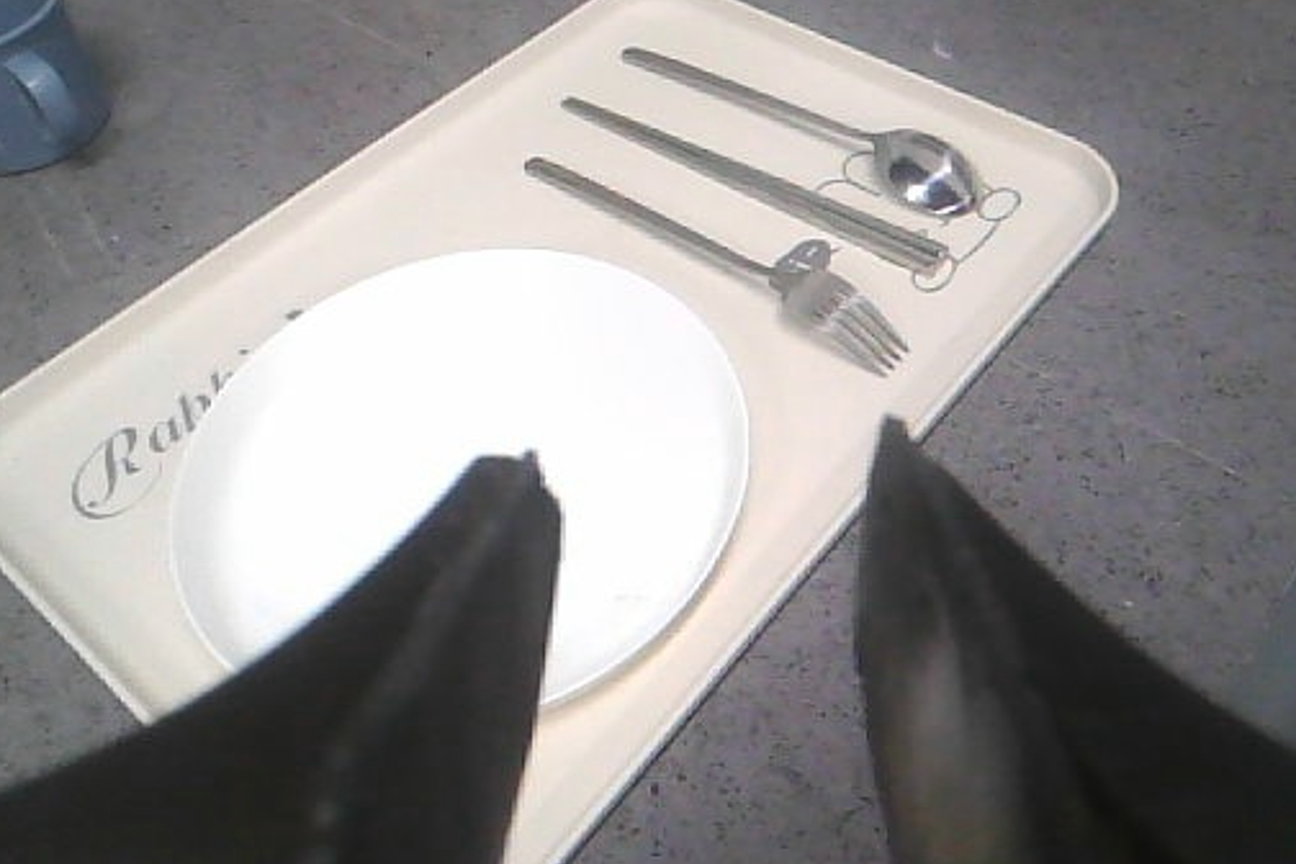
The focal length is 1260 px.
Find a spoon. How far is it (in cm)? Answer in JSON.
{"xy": [921, 171], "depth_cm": 51.5}
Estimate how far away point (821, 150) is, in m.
0.531
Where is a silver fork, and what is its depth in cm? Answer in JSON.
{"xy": [824, 302], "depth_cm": 46.8}
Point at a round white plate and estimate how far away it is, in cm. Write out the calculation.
Position in the image: (453, 358)
Edge pixels: (193, 437), (738, 498)
Apparent size = √((738 − 193)² + (498 − 437)²) = 548 px
Real size ≈ 17.9 cm
Distance = focal length × real size / apparent size = 1260 × 17.9 / 548 = 41.2 cm
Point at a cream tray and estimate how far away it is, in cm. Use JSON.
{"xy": [57, 474], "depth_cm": 43.2}
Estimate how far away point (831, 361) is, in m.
0.449
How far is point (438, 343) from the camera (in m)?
0.458
